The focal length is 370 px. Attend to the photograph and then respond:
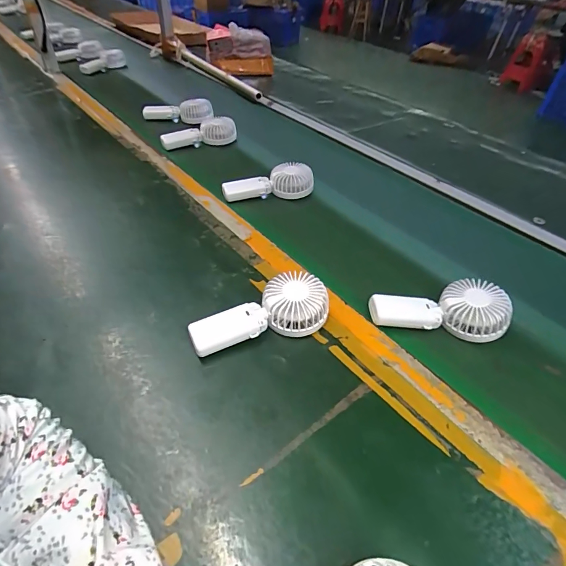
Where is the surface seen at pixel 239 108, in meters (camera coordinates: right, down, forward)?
(-0.128, -0.509, 1.054)

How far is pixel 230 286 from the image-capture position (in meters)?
0.541

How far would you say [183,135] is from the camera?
2.808 ft

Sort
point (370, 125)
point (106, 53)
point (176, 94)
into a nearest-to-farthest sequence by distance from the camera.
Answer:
point (370, 125) → point (106, 53) → point (176, 94)

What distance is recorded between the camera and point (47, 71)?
1.049 m

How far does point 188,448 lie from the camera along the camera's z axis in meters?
0.375

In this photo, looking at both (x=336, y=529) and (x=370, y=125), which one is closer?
(x=336, y=529)

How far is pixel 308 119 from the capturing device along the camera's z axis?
1.000m

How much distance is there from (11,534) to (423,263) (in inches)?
25.35

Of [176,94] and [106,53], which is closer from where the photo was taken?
[106,53]

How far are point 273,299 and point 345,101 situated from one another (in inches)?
38.08

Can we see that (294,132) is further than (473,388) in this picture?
Yes

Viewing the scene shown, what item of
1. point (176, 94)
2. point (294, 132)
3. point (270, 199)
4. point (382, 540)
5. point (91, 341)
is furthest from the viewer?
point (176, 94)

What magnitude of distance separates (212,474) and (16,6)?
6.545ft

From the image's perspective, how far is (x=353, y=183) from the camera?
784 millimetres

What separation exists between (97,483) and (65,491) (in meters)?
0.022

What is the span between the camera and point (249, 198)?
0.723 metres

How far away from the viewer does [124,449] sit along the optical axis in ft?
1.200

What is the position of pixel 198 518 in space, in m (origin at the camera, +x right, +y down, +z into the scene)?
(-0.076, 0.211, 0.332)

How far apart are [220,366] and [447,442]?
26.4cm

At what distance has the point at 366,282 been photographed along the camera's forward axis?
0.691 meters

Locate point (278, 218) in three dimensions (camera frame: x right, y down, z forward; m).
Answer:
(-0.011, -0.135, 0.754)

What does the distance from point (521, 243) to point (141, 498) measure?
0.642m
